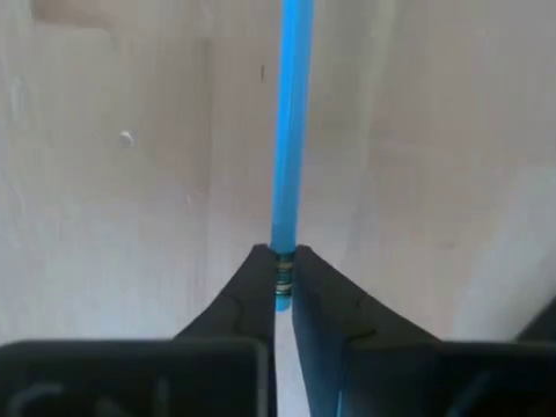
[request] Give me the depth of the point at x=381, y=154. Measure in centimeters.
[reply] 11.5 centimeters.
[request] Tell me how far into the scene the point at x=324, y=24 sits, measured from the camera. Measure in centimeters.
[reply] 10.0 centimeters.
[request] Of the two, the point at x=349, y=291 and the point at x=43, y=134, which one is farther back?
[reply] The point at x=43, y=134.
[request] How far is the point at x=465, y=205 from me, looking through this camera, in centimeters?
[reply] 12.5 centimeters.
